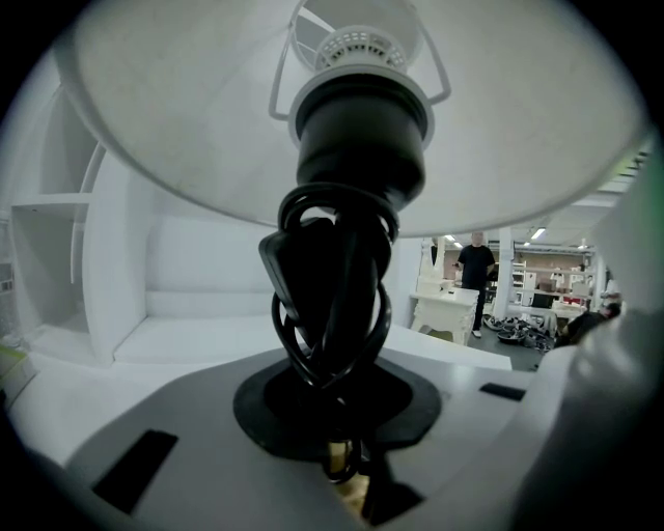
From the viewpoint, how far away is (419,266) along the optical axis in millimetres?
1292

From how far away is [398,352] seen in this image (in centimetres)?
30.1

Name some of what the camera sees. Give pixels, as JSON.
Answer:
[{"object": "person", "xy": [476, 263]}, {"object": "black socket", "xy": [361, 113]}]

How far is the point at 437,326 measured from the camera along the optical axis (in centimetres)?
100.1

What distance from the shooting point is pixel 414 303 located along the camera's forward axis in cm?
118.9

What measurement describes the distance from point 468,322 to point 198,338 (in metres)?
1.393

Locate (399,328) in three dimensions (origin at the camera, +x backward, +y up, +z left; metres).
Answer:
(-0.471, -0.210, -0.223)

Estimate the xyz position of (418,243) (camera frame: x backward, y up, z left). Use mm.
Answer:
(-1228, 184, -735)

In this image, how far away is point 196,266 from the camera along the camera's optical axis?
36.2 cm

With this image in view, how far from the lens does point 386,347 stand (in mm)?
342

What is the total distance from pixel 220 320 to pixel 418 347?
0.532 m

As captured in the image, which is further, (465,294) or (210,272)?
(465,294)

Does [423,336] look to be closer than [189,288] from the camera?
No

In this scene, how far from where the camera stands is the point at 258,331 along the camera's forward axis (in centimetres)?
36.0

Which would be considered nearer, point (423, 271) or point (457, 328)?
point (457, 328)

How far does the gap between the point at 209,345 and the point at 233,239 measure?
30.3 centimetres

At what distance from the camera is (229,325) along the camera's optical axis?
0.357m

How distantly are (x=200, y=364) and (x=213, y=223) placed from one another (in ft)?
1.209
